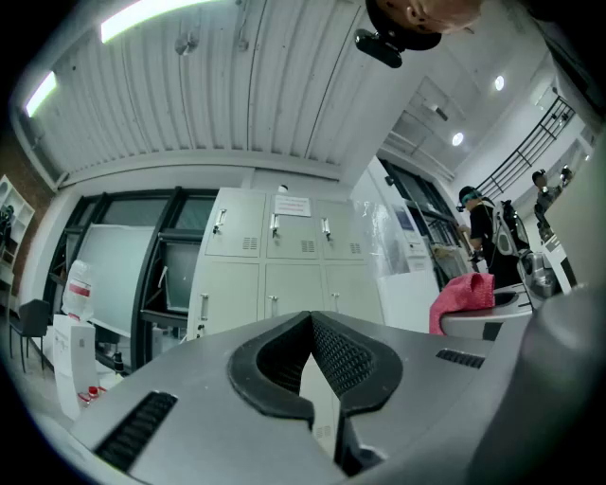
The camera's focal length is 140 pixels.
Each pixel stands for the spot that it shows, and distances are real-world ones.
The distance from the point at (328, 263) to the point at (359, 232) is 33 centimetres.
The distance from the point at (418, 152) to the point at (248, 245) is 543 centimetres.
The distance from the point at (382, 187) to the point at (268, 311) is 238 centimetres.
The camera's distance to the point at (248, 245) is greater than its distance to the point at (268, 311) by 12 centimetres.
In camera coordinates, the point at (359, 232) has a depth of 90 centimetres.
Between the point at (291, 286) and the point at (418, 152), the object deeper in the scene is the point at (418, 152).
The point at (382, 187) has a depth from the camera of 209 centimetres.
